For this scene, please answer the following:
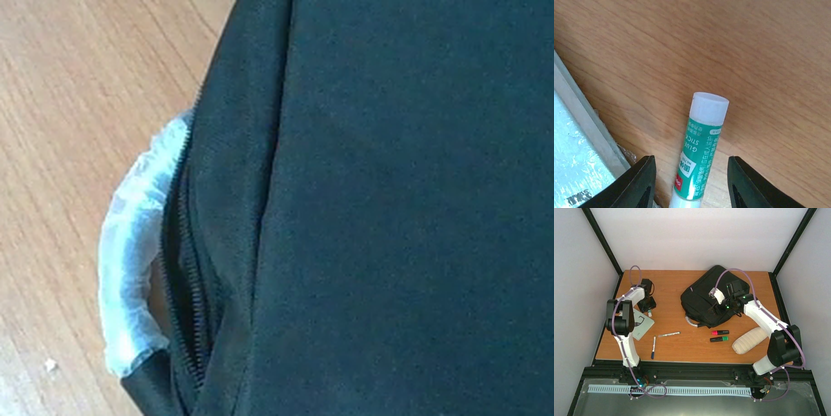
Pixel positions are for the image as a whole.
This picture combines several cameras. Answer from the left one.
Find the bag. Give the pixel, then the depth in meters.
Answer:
[487,168], 0.198 meters

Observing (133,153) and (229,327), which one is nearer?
(229,327)

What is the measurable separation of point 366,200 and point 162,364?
95mm

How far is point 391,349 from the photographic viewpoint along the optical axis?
0.187 meters

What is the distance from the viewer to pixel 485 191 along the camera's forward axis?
0.645ft

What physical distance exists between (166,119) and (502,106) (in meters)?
0.145

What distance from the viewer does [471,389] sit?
18.4 centimetres

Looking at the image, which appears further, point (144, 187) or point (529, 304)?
point (144, 187)

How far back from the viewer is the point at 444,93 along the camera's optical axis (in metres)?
0.205

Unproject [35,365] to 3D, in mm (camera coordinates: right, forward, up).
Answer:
(-93, 267, -61)

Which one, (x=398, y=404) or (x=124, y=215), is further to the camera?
(x=124, y=215)

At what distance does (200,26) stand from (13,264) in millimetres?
129

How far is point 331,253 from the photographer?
0.633 feet

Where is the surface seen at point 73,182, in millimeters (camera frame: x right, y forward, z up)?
(-85, 293, 10)

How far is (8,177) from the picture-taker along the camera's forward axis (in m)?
0.298

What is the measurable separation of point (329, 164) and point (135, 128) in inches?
4.94

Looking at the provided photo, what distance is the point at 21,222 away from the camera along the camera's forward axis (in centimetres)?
29.0

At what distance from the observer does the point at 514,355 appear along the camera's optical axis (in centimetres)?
18.6
